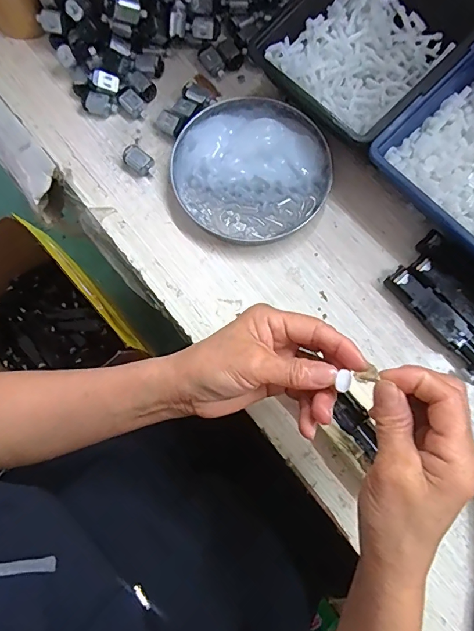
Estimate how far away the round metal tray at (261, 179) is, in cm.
39.6
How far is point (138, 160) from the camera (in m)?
0.40
